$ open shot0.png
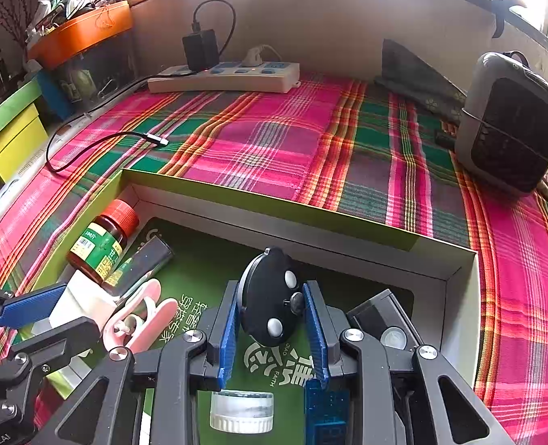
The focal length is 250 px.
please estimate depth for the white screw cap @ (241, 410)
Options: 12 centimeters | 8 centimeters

8 centimeters

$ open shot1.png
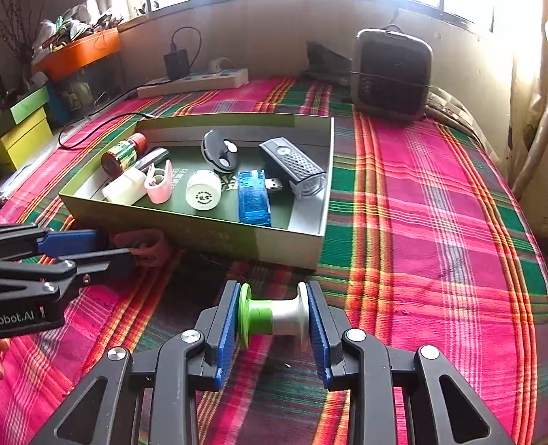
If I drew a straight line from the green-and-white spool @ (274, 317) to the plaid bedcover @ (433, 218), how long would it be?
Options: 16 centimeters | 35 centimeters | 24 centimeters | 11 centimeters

16 centimeters

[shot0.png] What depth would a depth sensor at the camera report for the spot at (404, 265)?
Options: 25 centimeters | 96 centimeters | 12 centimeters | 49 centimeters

12 centimeters

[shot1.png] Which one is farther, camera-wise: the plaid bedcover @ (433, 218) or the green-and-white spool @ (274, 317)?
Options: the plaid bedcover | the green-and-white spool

the plaid bedcover

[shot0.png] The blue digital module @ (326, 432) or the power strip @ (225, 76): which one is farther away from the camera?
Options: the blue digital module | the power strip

the power strip

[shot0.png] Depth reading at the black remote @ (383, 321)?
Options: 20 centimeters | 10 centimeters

10 centimeters

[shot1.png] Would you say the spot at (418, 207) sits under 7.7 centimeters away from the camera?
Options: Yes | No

No

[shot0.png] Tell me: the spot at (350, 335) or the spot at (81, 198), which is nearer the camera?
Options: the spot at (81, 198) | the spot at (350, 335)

the spot at (350, 335)

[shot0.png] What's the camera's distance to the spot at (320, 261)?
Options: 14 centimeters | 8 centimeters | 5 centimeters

14 centimeters

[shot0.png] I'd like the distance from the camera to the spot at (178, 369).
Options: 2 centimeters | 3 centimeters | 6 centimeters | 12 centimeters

6 centimeters

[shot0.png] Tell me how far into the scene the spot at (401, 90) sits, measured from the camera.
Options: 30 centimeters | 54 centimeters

30 centimeters

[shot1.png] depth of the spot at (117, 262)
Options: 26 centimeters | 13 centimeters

13 centimeters

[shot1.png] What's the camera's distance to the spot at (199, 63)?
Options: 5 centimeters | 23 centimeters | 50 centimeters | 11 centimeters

50 centimeters

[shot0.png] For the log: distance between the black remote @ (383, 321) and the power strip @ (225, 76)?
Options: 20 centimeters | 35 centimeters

35 centimeters

